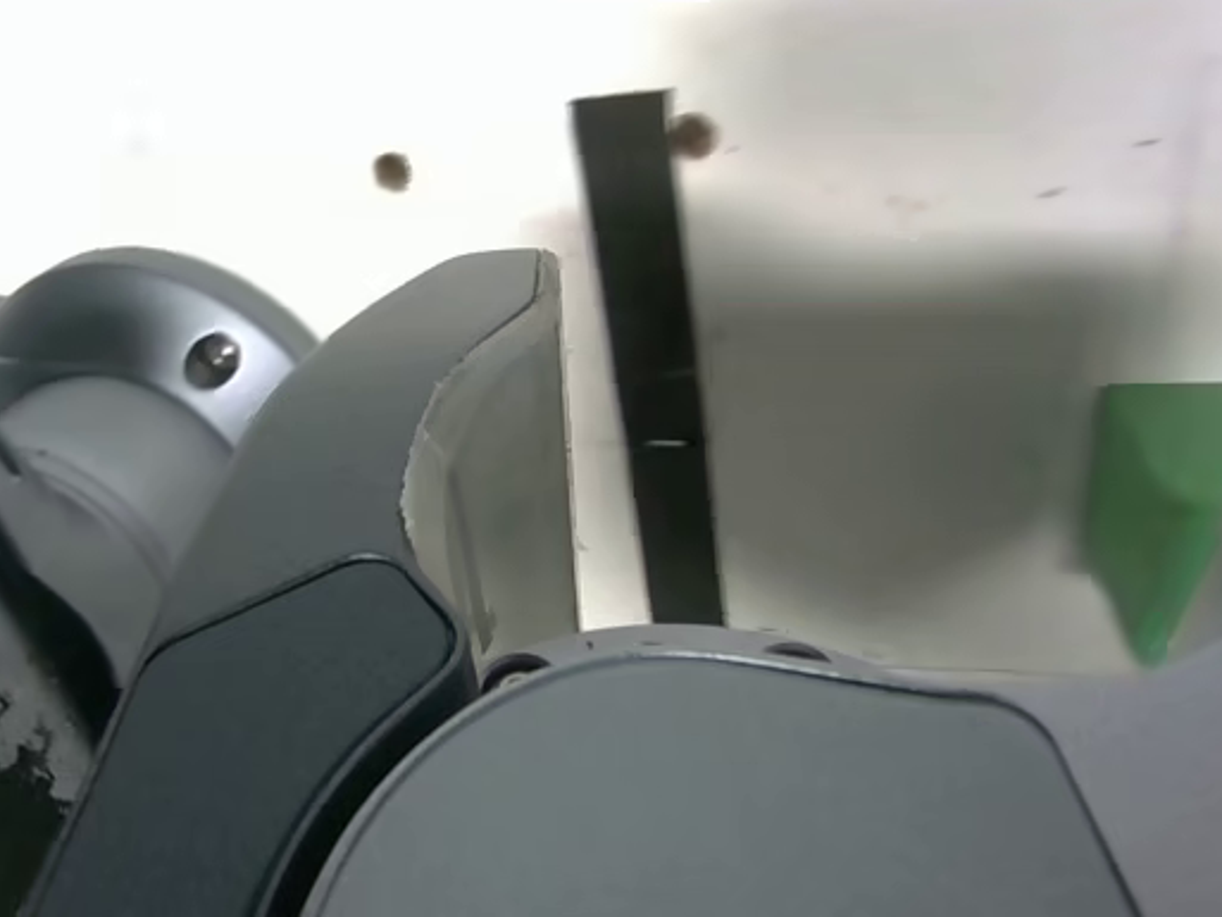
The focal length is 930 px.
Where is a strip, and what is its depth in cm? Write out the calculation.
Location: (651, 370)
Edge pixels: (613, 365), (696, 355)
Span in pixels = sqrt((696 - 613)^2 + (365 - 355)^2) = 84 px
True span ≈ 1.9 cm
Distance = focal length * true span / span in pixels = 930 * 1.9 / 84 = 21.0 cm
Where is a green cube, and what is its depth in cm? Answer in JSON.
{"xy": [1185, 487], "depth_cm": 15.8}
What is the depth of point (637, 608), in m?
0.244
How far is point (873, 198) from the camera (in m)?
0.181
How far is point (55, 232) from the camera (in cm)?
22.5
